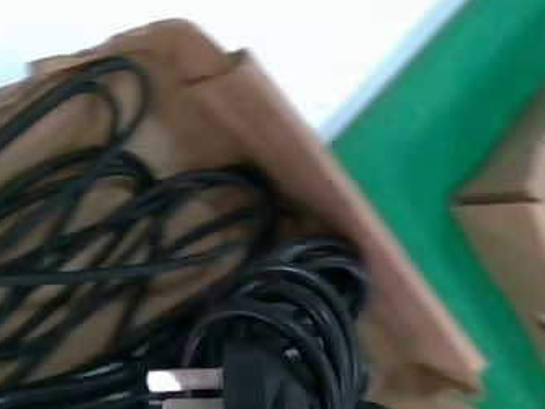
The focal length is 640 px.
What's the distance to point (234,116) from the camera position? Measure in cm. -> approximately 25.6 cm
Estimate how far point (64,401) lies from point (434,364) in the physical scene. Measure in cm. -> approximately 17.2 cm
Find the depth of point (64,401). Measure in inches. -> approximately 8.3 in
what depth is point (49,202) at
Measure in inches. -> approximately 8.9 in
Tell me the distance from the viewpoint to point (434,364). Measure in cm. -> approximately 29.9 cm
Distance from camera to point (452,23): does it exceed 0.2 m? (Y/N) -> Y
